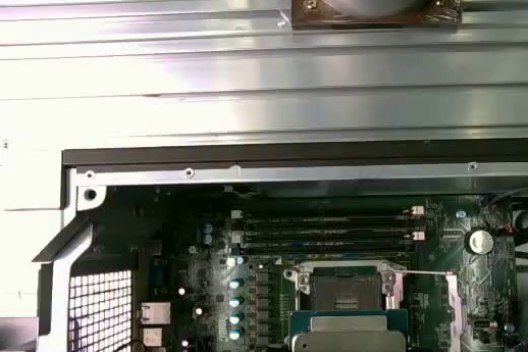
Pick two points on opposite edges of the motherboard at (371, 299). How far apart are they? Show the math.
Actual size ≈ 30.4 cm
Endpoints: (147, 294), (515, 303)
Size in pixels = sqrt((515 - 147)^2 + (303 - 294)^2) = 368 px
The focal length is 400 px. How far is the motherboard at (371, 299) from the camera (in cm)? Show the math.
Depth = focal length * actual size / size in pixels = 400 * 30.4 / 368 = 33.0 cm
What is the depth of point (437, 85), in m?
0.37
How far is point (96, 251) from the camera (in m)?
0.24
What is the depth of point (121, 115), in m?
0.38
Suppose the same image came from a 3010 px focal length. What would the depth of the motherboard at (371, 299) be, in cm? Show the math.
Depth = focal length * actual size / size in pixels = 3010 * 30.4 / 368 = 248.7 cm
